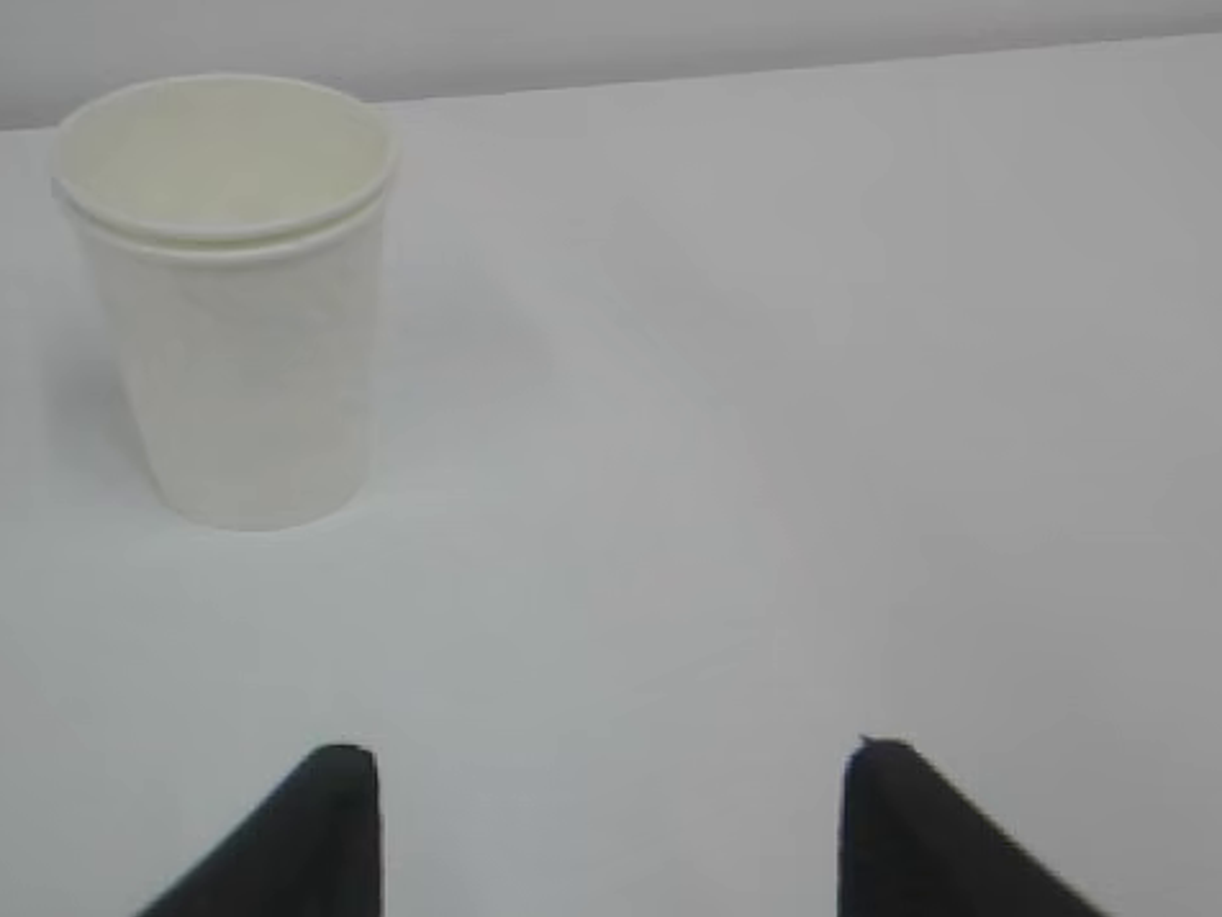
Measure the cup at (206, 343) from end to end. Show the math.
Real size: about 10.3 cm
Edge pixels: (190, 517), (232, 74)
Apparent size = sqrt((232 - 190)^2 + (517 - 74)^2) = 445 px
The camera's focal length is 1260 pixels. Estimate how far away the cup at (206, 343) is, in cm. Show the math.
Depth = focal length * real size / apparent size = 1260 * 10.3 / 445 = 29.2 cm
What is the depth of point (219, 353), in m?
0.27
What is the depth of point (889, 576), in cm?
31.4
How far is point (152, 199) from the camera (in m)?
0.28
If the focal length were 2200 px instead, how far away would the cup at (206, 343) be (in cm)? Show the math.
Depth = focal length * real size / apparent size = 2200 * 10.3 / 445 = 50.9 cm
